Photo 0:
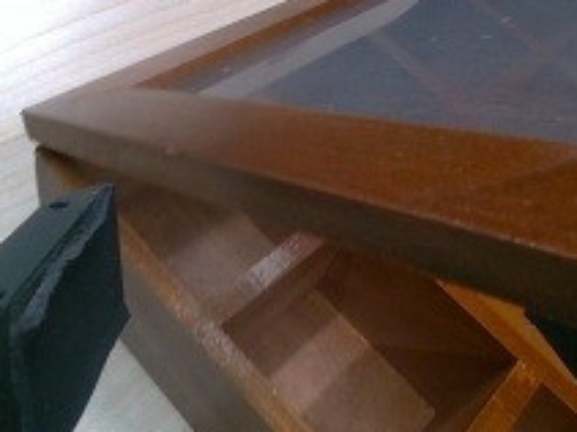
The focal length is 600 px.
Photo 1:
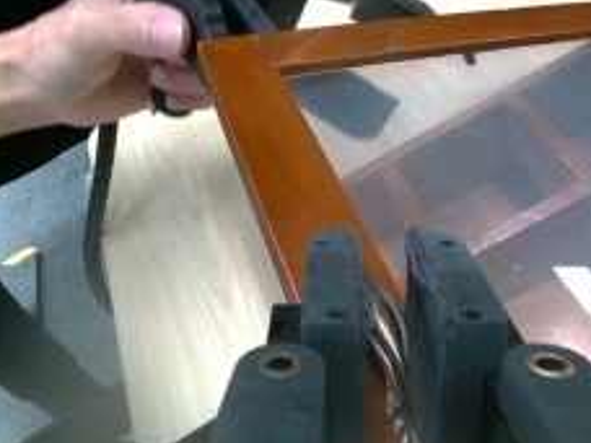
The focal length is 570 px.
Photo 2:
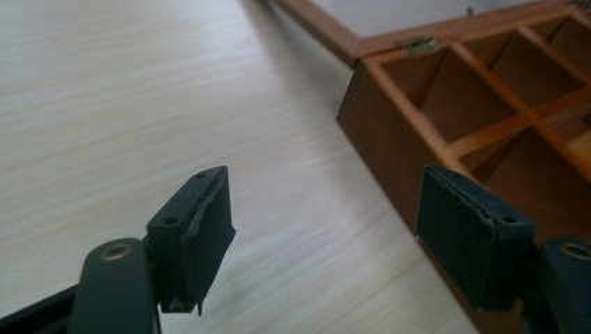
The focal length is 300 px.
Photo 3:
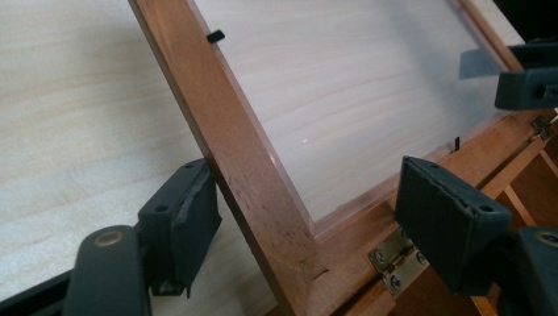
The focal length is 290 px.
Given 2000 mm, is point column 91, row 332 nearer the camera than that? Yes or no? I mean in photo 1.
yes
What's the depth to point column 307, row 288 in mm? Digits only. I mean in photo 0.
210
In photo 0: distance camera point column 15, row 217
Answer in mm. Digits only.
200
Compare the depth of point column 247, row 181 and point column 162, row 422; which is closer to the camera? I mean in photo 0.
point column 247, row 181
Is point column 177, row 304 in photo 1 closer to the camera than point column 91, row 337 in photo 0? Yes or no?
no
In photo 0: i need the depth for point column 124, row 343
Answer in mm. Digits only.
186
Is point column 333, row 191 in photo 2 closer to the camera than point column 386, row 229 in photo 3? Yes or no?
no
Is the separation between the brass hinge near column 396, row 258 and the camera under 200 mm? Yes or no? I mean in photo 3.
yes
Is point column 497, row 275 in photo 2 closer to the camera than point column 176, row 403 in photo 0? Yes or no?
yes
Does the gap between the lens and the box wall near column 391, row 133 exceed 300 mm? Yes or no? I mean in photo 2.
no
